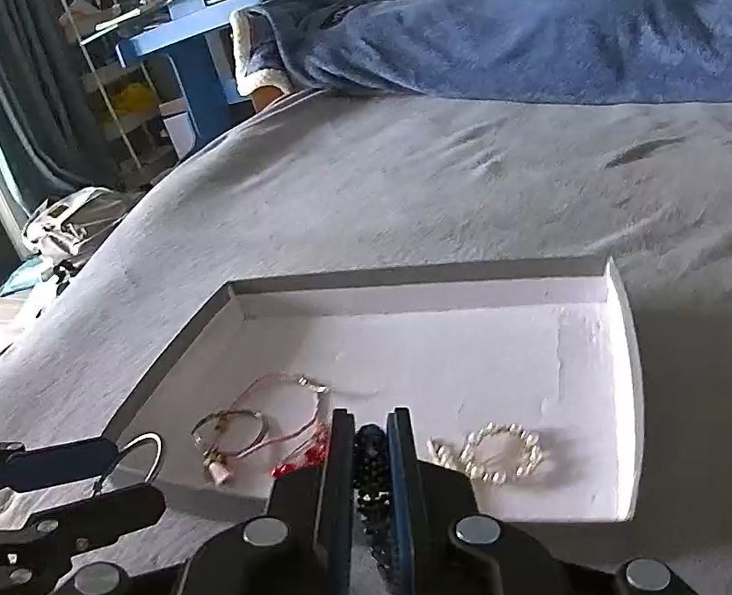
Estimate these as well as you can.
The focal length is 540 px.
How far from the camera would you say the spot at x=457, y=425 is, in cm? Approximately 28.6 centimetres.
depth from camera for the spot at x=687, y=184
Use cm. About 44.4 centimetres.
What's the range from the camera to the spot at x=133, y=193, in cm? Close to 179.5 centimetres.
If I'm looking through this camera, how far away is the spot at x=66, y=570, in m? 0.145 metres.
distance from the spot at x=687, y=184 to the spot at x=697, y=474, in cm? Estimated: 33.3 centimetres.
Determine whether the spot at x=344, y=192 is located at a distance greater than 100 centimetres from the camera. no
